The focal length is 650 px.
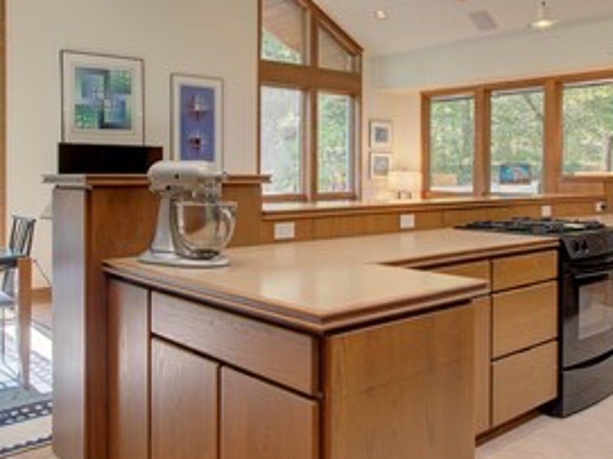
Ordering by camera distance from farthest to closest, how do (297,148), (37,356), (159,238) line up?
(297,148)
(37,356)
(159,238)

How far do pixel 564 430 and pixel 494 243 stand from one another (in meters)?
0.97

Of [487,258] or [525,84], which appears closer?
[487,258]

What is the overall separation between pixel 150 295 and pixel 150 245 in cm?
32

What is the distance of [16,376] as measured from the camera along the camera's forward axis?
393 cm

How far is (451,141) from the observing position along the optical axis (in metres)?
9.02

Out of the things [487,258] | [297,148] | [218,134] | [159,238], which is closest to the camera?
[159,238]

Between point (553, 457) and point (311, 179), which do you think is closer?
point (553, 457)

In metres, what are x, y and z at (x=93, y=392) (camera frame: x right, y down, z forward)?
(-0.78, 0.58, 2.38)

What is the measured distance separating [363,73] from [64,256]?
7.08 metres

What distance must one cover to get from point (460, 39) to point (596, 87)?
1648 mm

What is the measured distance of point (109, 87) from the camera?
6226 mm

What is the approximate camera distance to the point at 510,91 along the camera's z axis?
820cm

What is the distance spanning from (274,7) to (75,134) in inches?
127

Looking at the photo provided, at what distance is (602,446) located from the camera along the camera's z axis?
3.08 metres

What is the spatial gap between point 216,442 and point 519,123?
7.16m

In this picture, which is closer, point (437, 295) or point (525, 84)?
point (437, 295)

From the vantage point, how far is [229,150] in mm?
7269

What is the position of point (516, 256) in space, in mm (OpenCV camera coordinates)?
(942, 110, 3022)

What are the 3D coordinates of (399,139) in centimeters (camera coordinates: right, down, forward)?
(132, -134, 943)

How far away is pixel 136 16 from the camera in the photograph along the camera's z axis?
21.0ft

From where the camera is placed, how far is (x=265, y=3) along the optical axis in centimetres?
784

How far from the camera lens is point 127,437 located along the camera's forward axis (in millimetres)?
2287
